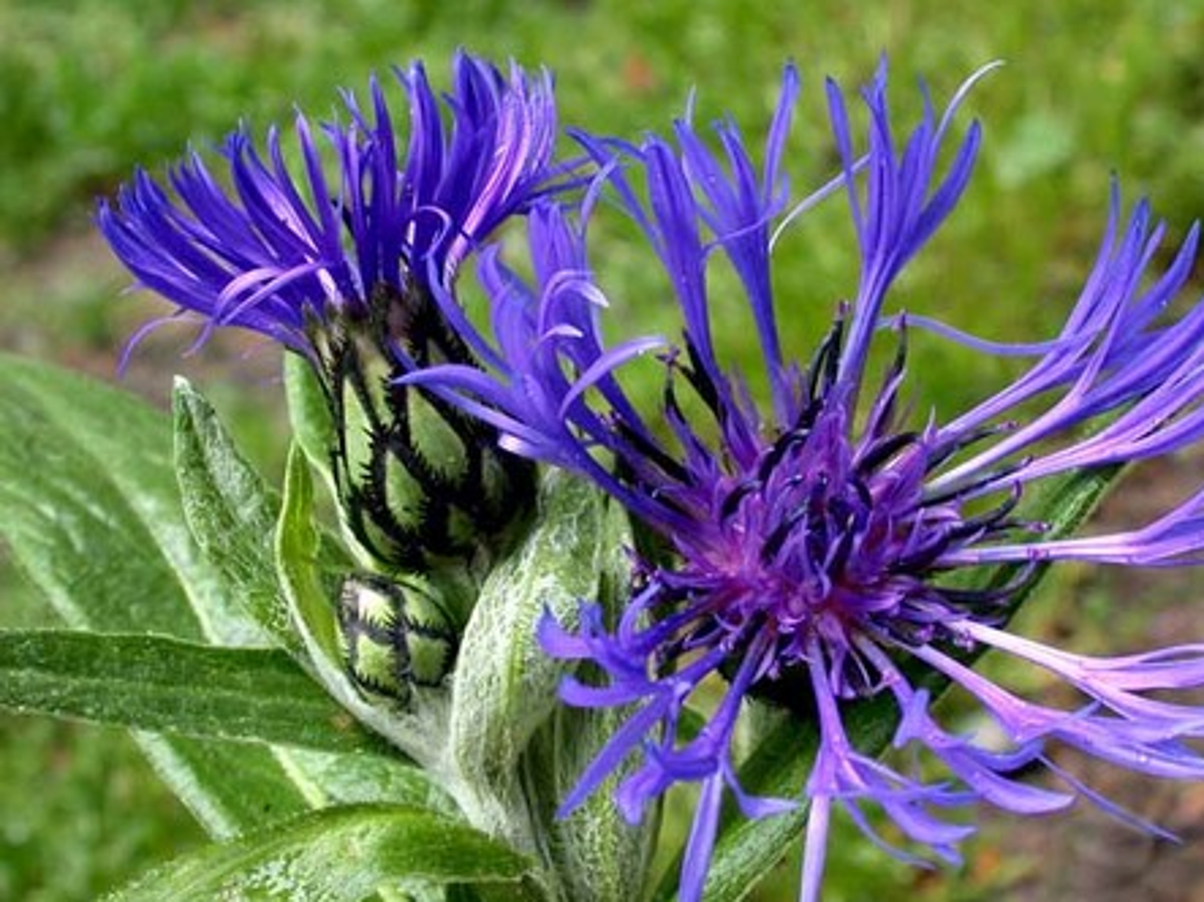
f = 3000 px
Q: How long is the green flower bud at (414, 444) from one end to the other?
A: 0.7 in
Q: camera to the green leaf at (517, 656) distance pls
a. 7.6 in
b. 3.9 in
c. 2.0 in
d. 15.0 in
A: a. 7.6 in
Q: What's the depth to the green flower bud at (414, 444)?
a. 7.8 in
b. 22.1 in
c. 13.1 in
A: a. 7.8 in
